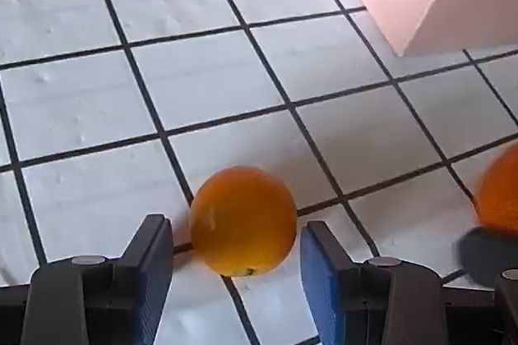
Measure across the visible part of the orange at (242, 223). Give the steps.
Real span ≈ 2.8 cm
Edge pixels: (242, 166), (242, 277)
Span in pixels = 277 - 166 = 111 px
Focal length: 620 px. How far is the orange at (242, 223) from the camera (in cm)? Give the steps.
Depth = focal length * real span / span in pixels = 620 * 2.8 / 111 = 15.6 cm
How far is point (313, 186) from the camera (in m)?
0.194
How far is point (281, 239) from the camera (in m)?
0.148
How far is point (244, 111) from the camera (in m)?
0.207
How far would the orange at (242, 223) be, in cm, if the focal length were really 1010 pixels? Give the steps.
Depth = focal length * real span / span in pixels = 1010 * 2.8 / 111 = 25.5 cm
